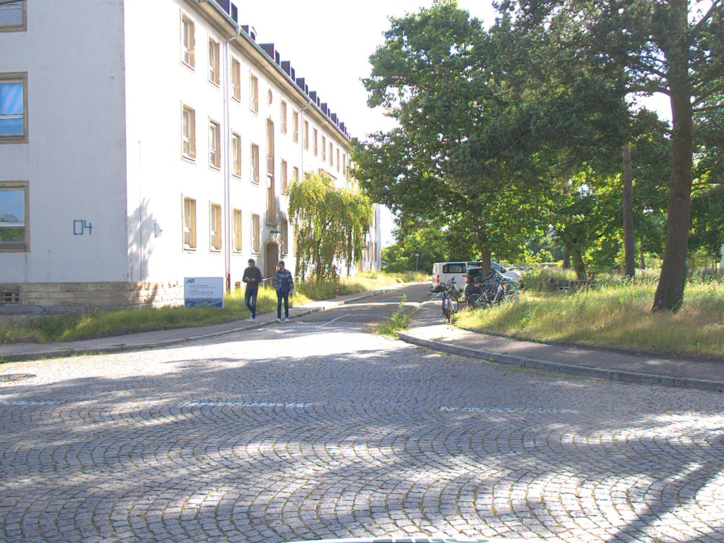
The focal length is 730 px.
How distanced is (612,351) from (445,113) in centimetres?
1830

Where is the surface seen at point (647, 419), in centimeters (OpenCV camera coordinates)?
(282, 139, 712)

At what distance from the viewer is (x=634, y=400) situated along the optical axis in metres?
8.25

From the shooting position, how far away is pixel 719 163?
56.6 feet

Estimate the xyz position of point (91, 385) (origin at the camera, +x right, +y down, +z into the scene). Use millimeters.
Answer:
(-3628, 1462, 9964)

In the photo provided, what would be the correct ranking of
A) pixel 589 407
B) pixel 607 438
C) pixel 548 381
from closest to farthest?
1. pixel 607 438
2. pixel 589 407
3. pixel 548 381

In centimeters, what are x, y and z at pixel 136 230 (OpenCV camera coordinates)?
(-756, -131, 2484)

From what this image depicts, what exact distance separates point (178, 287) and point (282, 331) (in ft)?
35.7

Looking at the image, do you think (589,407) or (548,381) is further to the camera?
(548,381)

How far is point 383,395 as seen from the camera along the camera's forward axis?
893cm

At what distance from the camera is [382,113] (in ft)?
117

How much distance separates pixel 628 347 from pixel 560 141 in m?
4.30

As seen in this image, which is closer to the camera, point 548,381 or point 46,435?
point 46,435

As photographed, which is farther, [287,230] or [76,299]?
[287,230]

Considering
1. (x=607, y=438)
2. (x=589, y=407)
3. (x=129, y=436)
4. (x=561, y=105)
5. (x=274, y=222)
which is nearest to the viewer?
(x=607, y=438)

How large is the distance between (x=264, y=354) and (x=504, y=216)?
2122 cm

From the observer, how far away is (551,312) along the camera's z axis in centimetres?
1813

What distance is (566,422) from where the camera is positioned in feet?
23.0

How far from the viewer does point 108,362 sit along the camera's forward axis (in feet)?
42.7

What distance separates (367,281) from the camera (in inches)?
2410

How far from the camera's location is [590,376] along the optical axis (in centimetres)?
1076

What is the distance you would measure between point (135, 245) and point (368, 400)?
18.2 meters

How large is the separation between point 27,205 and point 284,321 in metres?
9.72
